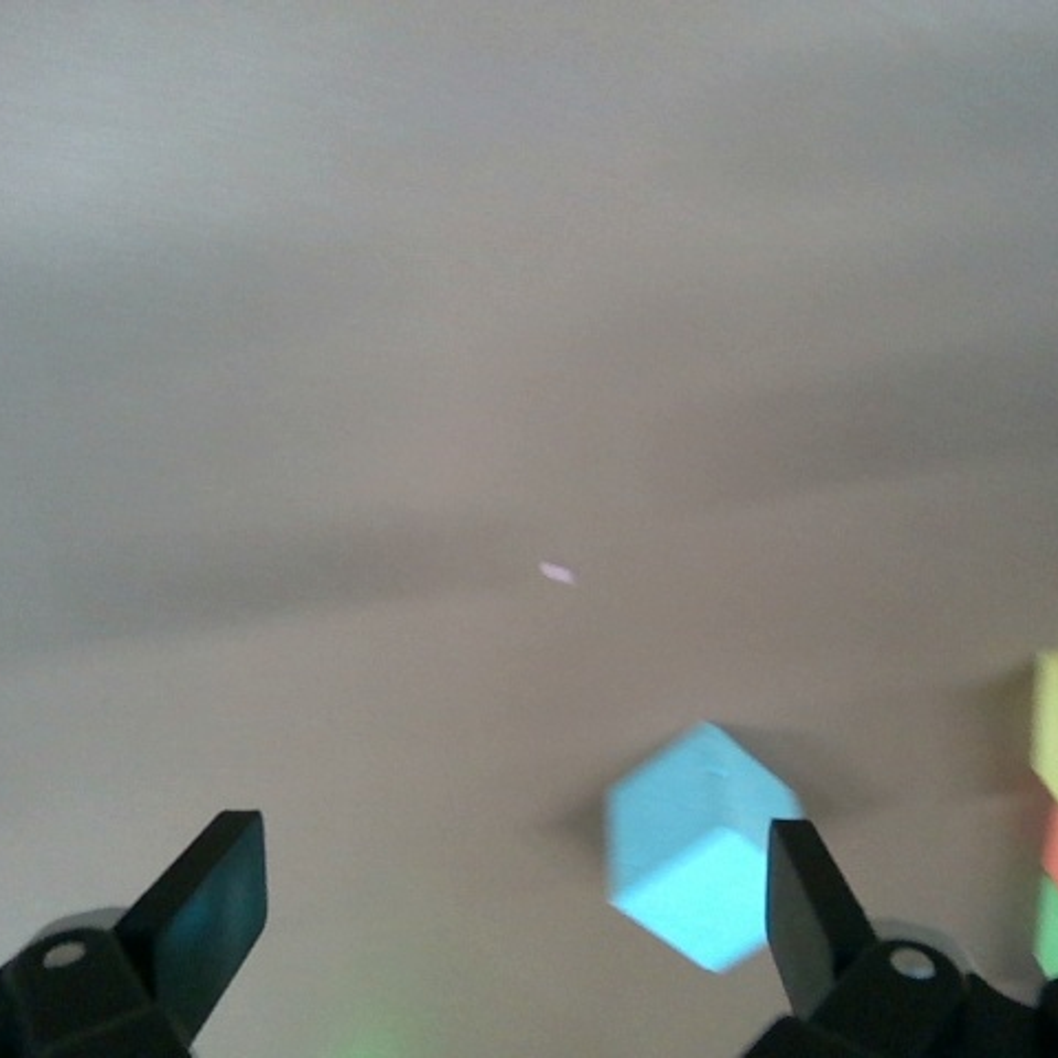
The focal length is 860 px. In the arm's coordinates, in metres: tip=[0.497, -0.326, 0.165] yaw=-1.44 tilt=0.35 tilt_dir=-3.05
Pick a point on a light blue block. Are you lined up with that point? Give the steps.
Light blue block: pixel (697, 845)
Going straight down, the gripper lands at: (547, 510)
Error right in the image ≈ 0.053 m
Error up in the image ≈ -0.110 m
Image right, in the arm's axes = (cos(yaw), sin(yaw)) = (cos(-1.44), sin(-1.44)) = (0.130, -0.991)
Image up, in the arm's axes = (-sin(yaw), cos(yaw)) = (0.991, 0.130)
Move = error right × image right + error up × image up = 0.053 × (0.130, -0.991) + (-0.110) × (0.991, 0.130) = (-0.102, -0.067) m
New position = tip + move = (0.497, -0.326) + (-0.102, -0.067) = (0.395, -0.393) m
Length of the move = √((-0.102)² + (-0.067)²) = 0.122 m
Lined up (within 0.02 m)? 0.122 ≥ 0.02, so no
